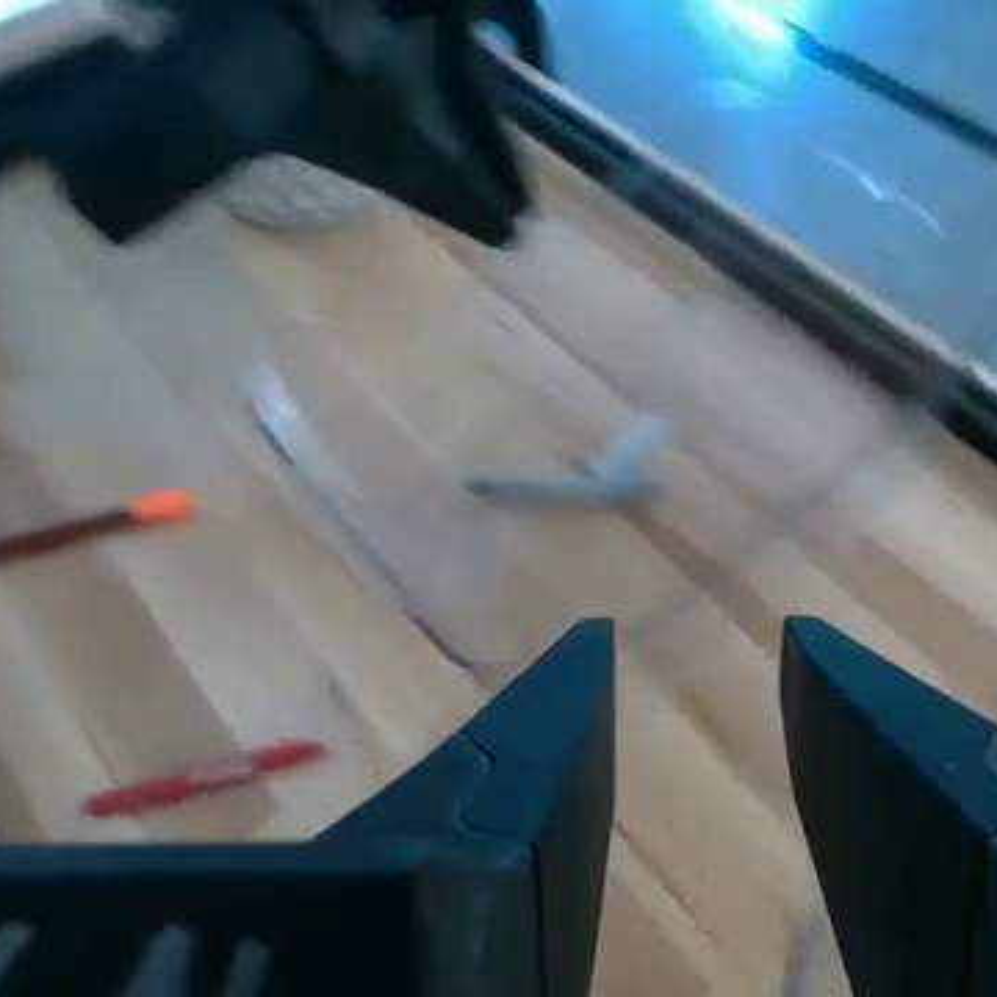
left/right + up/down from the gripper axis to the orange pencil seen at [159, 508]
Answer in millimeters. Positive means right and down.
[-225, 92]
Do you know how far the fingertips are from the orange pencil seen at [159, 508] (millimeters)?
377
